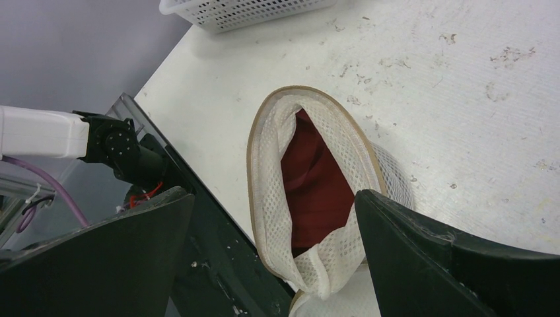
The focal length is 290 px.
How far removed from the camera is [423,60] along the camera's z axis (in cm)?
35.0

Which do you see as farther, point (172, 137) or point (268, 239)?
point (172, 137)

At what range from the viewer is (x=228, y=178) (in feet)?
1.408

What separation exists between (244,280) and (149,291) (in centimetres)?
27.2

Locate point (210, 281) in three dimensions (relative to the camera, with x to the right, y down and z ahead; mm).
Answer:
(-88, 163, 375)

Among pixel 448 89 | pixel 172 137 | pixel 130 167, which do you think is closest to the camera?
pixel 448 89

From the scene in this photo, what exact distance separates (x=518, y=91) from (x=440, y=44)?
0.104 meters

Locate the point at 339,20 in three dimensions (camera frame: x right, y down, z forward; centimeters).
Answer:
(9.6, -21.3, 44.1)

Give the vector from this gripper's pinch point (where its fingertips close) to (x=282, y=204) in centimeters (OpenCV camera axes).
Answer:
(0.8, 2.9, 14.1)

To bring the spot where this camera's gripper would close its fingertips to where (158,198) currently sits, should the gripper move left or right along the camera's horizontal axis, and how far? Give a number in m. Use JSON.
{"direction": "left", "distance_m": 0.047}

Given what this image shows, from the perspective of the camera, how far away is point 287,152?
0.329 metres

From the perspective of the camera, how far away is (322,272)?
0.241 m

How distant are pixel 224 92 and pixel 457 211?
15.51 inches

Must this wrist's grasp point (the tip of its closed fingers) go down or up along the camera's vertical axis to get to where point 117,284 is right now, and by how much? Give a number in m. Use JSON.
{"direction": "down", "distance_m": 0.018}

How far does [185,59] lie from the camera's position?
61.6cm

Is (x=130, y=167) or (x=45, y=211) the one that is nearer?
(x=130, y=167)

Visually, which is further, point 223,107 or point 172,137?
point 172,137

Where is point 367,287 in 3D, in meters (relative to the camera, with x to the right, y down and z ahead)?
(0.088, 0.127, 0.280)

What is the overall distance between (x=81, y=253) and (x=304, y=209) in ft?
0.825

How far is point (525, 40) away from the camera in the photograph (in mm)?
303

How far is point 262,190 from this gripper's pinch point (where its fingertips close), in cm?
14.6

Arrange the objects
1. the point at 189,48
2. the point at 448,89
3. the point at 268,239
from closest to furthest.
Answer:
the point at 268,239 → the point at 448,89 → the point at 189,48

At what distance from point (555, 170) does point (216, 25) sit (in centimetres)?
54.3

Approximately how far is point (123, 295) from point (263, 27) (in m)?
0.522

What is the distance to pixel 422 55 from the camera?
35.4 cm

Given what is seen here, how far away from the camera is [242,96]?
0.483 meters

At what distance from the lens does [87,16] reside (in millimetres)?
559
